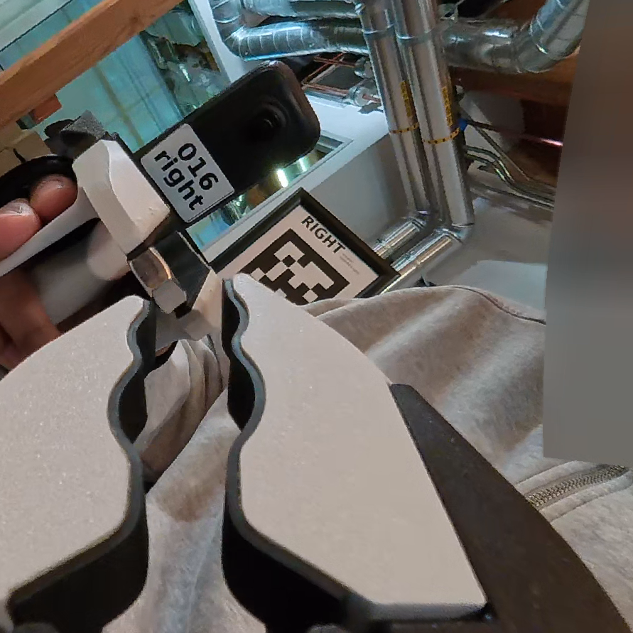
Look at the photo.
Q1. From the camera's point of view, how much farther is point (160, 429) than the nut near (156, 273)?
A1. 0.231 metres

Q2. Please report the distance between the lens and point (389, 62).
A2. 2.997 metres

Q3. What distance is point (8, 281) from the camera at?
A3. 0.195 metres

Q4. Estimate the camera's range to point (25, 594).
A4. 0.058 metres

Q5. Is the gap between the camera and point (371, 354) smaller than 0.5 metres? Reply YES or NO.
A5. YES

